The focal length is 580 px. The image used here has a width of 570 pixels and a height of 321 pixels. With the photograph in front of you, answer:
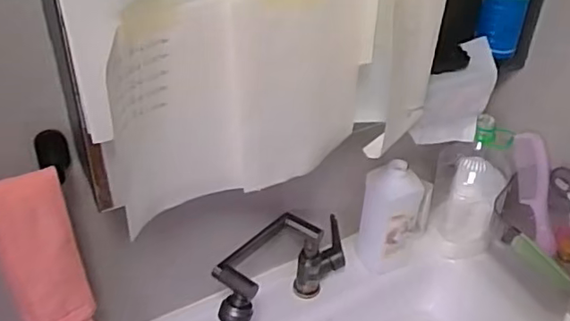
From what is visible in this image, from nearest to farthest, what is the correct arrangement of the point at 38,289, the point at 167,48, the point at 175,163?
the point at 167,48 < the point at 175,163 < the point at 38,289

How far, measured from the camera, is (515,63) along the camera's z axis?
98.2 centimetres

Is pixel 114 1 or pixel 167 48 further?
pixel 167 48

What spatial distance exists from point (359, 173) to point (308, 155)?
0.351m

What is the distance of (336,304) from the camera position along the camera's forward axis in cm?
104.2

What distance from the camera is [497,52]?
0.932m

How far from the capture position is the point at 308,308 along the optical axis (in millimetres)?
1032

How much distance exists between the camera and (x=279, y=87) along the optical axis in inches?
26.24

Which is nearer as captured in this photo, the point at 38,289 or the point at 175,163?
the point at 175,163

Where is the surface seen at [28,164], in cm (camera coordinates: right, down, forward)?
(-33.5, 0.5, 78.1)

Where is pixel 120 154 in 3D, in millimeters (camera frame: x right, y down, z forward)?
(-173, -7, 623)

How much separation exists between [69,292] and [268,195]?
0.382m

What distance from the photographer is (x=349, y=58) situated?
2.378ft

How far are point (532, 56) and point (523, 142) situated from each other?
149 millimetres

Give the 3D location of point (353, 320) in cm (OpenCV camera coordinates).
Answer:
(12.5, 28.7, 104.8)

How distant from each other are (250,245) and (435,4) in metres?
0.464

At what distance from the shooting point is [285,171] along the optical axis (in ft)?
2.422

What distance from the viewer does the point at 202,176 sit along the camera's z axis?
0.703m

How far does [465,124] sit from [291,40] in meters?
0.433

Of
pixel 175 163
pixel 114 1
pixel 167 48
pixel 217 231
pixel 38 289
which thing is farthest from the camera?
pixel 217 231

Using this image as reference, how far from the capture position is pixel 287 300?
1027 mm

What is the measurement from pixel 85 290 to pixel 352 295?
0.474 metres

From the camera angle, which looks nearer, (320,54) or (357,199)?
(320,54)
